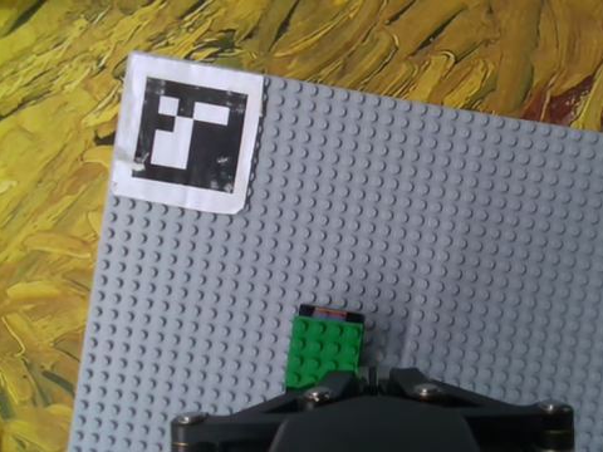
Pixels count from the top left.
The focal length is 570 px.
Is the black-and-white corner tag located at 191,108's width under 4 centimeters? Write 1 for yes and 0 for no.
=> 0
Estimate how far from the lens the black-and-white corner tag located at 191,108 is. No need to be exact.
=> The depth is 28 centimeters.
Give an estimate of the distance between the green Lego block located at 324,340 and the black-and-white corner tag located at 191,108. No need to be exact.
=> 13 centimeters or so.
